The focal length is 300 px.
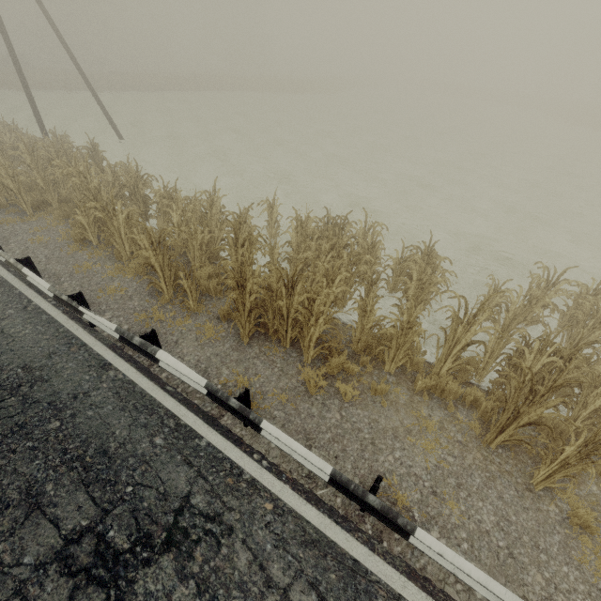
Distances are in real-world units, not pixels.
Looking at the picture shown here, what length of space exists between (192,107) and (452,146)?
26.2m

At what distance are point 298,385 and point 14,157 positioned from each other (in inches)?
673

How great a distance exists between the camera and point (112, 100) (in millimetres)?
32406

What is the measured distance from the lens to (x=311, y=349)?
5.55 metres

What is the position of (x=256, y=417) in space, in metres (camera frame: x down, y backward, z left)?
(1.51, -3.88, 0.56)

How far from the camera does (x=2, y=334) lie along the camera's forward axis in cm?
566

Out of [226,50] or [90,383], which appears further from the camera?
[226,50]

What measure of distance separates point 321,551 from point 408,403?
8.79 ft

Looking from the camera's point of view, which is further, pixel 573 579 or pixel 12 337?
pixel 12 337

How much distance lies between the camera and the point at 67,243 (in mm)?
8398

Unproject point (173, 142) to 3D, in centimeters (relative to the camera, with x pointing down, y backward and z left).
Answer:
(-1089, -2067, 875)

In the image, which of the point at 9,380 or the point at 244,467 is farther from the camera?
the point at 9,380

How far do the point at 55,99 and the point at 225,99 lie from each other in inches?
698

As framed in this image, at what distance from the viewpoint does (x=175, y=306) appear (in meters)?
6.88

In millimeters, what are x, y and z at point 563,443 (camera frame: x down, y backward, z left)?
(1903, -3994, -3501)

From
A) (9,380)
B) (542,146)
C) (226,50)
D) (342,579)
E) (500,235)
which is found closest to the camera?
(342,579)

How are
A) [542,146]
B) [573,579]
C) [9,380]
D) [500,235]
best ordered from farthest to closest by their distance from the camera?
[542,146], [500,235], [9,380], [573,579]

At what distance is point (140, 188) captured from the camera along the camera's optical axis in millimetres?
10305

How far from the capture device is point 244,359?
5.83m

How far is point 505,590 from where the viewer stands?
2.73 m

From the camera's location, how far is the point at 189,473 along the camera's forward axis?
4.04 m
